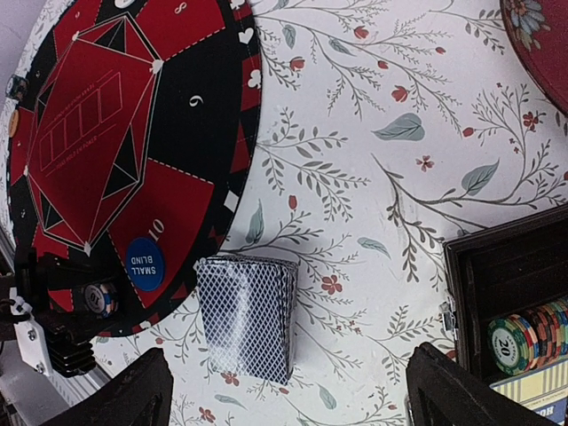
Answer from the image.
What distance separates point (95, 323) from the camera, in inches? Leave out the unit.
8.7

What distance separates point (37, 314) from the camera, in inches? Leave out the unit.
5.8

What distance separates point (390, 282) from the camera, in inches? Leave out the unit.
7.4

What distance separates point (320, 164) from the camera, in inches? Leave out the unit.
7.9

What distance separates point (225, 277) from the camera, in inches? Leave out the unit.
7.5

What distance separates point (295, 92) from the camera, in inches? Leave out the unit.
8.1

